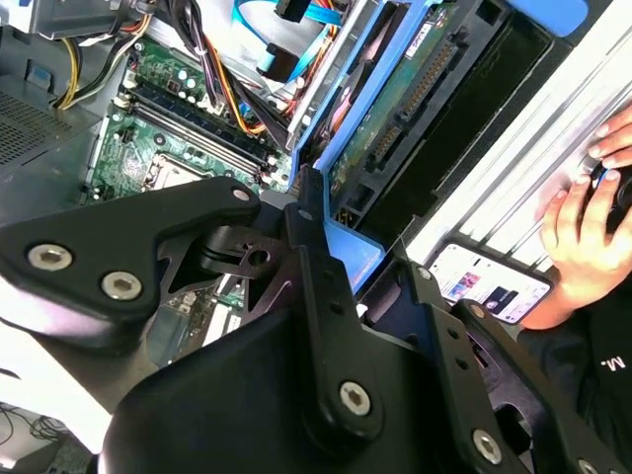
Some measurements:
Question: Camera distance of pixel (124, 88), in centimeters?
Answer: 34.3

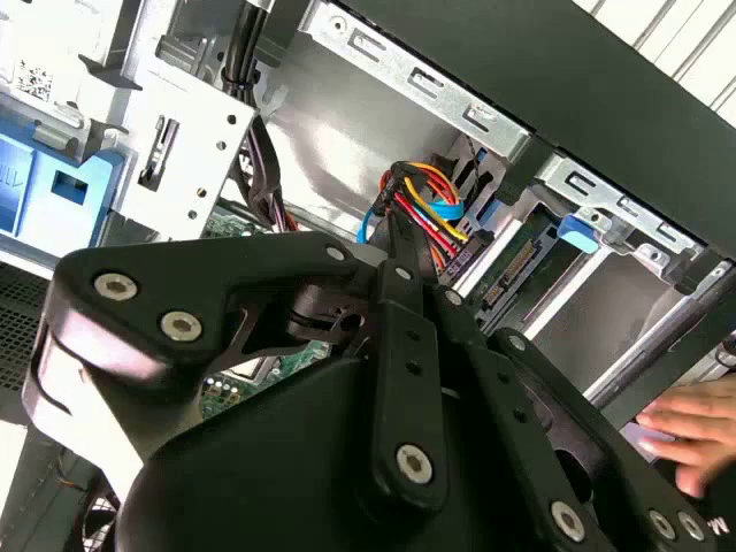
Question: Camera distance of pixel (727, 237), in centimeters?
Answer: 17.8

